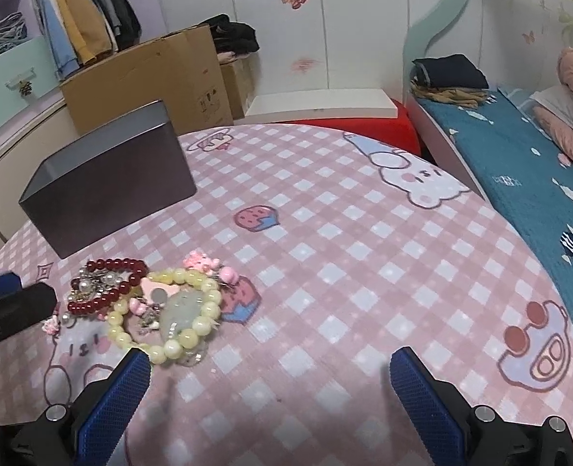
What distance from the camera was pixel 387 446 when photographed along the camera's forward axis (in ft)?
0.31

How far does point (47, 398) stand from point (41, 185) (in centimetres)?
19.5

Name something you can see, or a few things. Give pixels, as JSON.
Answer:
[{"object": "pale yellow bead bracelet", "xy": [167, 318]}]

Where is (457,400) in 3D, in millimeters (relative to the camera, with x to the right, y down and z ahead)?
(53, 48, 69)

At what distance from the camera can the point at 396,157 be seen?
0.25m

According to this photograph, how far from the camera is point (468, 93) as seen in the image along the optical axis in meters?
1.01

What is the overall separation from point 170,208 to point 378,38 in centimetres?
140.2

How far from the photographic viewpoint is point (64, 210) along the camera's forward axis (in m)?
0.19

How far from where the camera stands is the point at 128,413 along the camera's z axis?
7.8 centimetres

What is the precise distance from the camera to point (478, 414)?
59mm

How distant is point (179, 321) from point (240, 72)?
124.0cm

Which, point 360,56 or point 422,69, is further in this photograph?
point 360,56

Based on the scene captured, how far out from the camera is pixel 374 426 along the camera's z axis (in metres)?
0.10

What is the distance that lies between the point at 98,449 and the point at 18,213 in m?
0.89

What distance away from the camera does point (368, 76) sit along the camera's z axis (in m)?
1.30

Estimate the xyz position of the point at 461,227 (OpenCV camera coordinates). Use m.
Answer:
(0.118, -0.006, 0.178)

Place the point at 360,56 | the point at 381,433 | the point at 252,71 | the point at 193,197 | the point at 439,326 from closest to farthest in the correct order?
the point at 381,433 < the point at 439,326 < the point at 193,197 < the point at 360,56 < the point at 252,71

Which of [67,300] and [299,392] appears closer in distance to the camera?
[299,392]
